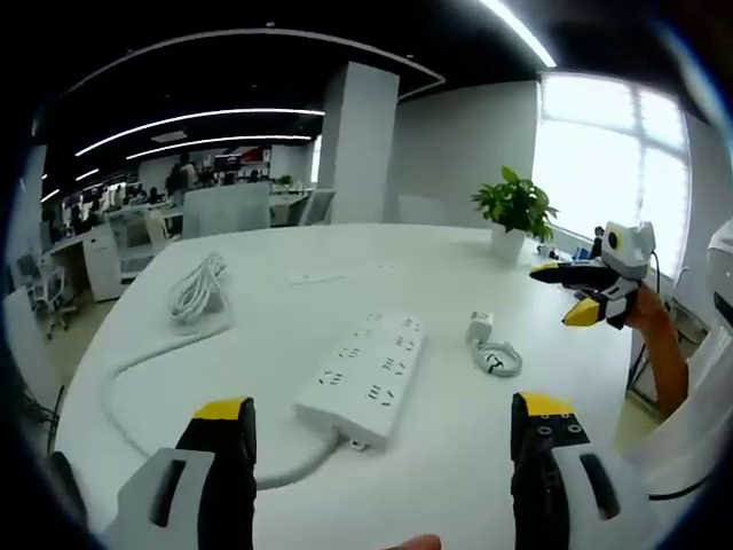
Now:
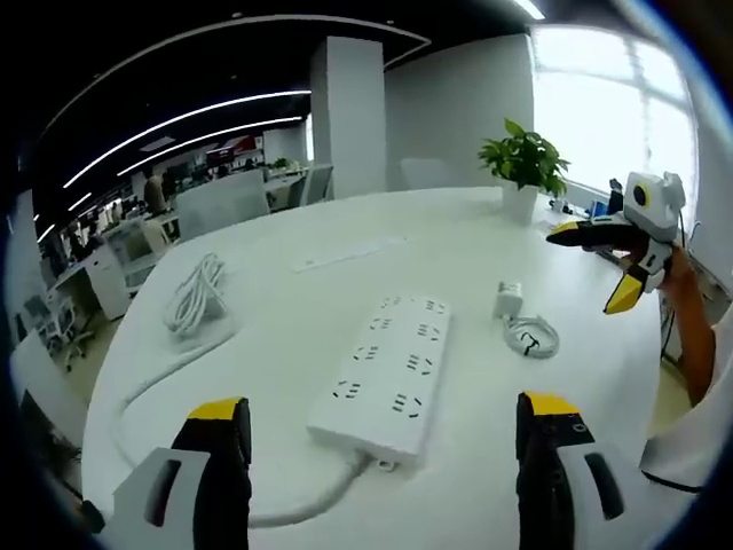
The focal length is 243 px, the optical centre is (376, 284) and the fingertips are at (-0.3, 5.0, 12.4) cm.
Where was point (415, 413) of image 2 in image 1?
[387, 402]
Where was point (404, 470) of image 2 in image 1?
[374, 451]
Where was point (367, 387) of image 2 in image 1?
[348, 378]
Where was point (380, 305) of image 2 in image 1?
[364, 318]
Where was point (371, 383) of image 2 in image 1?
[351, 375]
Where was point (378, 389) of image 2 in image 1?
[357, 380]
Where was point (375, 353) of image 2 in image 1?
[356, 353]
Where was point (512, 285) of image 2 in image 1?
[484, 315]
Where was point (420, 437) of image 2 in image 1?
[391, 423]
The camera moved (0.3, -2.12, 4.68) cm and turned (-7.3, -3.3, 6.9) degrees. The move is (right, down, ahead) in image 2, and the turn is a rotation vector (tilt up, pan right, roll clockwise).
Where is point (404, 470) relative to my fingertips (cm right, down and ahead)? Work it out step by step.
Match in image 1: (374, 451)
Lens distortion: too large to triangulate
Depth ≈ 14.7 cm
Right of the camera ≈ 2.2 cm
Down from the camera ≈ 14.4 cm
From the fingertips = (right, down, depth) - fingertips = (2.2, 14.4, 14.7) - (-0.3, 5.0, 12.4) = (2.5, 9.4, 2.3) cm
If I closed now, would that point be between the fingertips? no
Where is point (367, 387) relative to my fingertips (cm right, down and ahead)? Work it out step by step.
Match in image 1: (348, 378)
Lens distortion: small
Corrected for the turn = (348, 378) rotated by (7.3, 3.3, -6.9) degrees = (372, 345)
Shift in y = 345 - 387 = -42 px
Pixels from centre = 345 - 284 = 61 px
Depth = (focal length * move down - pixels from centre * move ahead) / shift = (243 * (-2.12) - 61 * 4.68) / (-42) = (-515.16 - 285.48) / (-42) = -800.64 / (-42) = 19.1 cm
Right of the camera ≈ -0.8 cm
Down from the camera ≈ 8.6 cm
From the fingertips = (right, down, depth) - fingertips = (-0.8, 8.6, 19.1) - (-0.3, 5.0, 12.4) = (-0.5, 3.6, 6.7) cm
If I closed now, would that point be between the fingertips? no
